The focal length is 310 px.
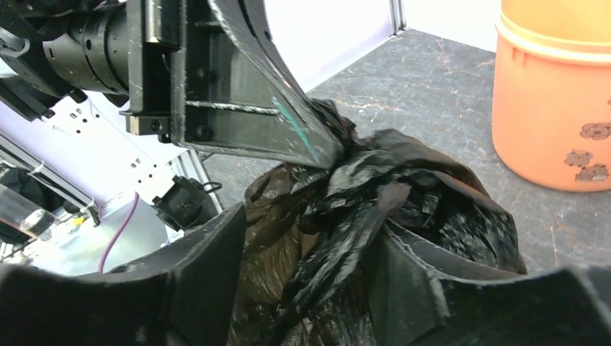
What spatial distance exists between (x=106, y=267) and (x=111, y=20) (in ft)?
2.180

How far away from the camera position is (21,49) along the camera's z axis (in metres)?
0.211

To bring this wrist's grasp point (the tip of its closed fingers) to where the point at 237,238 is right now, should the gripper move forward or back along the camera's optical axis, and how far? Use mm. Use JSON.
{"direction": "back", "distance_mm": 24}

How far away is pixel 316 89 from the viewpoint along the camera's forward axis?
846mm

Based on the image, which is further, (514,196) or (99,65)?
(514,196)

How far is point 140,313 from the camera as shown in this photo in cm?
5.5

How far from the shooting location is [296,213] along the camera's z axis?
0.509 ft

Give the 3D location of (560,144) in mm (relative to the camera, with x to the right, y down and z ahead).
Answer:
(321, -37, 385)

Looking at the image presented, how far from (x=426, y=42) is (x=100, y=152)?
2.581ft

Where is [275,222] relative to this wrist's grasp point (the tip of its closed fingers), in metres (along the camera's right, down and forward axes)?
(-0.012, 0.007, 0.002)

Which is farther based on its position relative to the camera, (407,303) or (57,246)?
(57,246)

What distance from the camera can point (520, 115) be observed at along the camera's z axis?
1.329 feet

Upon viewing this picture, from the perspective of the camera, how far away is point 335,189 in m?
0.134

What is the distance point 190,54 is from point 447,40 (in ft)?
2.704

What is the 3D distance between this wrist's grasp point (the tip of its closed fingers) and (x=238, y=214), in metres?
0.033

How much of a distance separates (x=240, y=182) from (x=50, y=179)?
462 mm

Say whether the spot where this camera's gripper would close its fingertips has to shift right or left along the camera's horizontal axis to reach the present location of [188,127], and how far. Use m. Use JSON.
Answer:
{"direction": "left", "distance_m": 0.057}

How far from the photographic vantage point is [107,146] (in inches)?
18.36

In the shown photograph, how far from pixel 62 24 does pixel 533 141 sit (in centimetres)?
51.1

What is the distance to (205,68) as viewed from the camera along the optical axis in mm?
158

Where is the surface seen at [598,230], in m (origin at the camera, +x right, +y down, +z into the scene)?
(0.389, 0.074, 0.408)

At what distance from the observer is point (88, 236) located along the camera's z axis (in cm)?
76.6

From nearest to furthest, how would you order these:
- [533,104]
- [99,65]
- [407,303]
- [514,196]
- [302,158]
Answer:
[407,303] < [302,158] < [99,65] < [533,104] < [514,196]

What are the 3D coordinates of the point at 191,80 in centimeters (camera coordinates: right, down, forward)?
(-5.6, -4.6, 15.4)

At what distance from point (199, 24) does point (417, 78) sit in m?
0.687

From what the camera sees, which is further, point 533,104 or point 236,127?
point 533,104

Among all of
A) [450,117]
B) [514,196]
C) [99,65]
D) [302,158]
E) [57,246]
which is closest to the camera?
[302,158]
